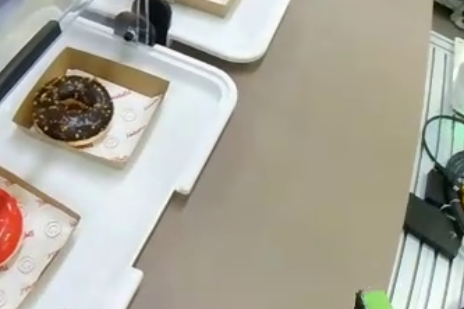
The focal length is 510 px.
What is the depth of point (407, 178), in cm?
59.4
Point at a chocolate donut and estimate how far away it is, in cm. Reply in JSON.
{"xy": [71, 106], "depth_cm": 56.5}
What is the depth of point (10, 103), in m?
0.587
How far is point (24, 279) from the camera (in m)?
0.477
